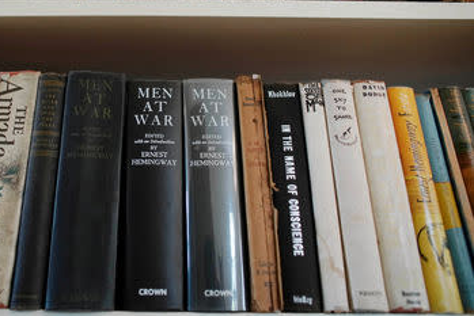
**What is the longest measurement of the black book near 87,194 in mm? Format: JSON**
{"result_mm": 214}

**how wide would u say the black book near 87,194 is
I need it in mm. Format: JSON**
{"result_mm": 54}

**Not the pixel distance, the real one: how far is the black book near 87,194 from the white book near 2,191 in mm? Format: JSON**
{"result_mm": 78}

